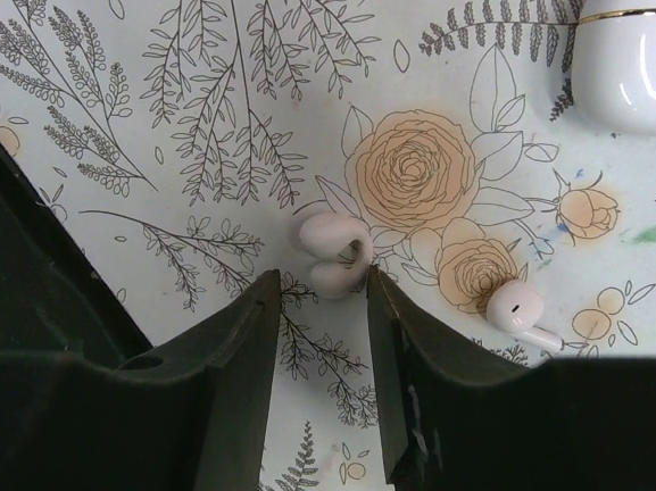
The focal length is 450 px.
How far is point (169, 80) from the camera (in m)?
0.14
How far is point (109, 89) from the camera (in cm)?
14.4
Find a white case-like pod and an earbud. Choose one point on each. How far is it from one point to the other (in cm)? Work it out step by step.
White case-like pod: pixel (631, 75), depth: about 11.2 cm
Earbud: pixel (515, 308), depth: about 13.8 cm
Gap in the image plane: about 6.6 cm
Depth gap = 13.8 - 11.2 = 2.6 cm
Straight-line distance = sqrt(gap in the image plane^2 + depth gap^2) = sqrt(6.6^2 + 2.6^2) = 7.1 cm
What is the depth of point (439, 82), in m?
0.14
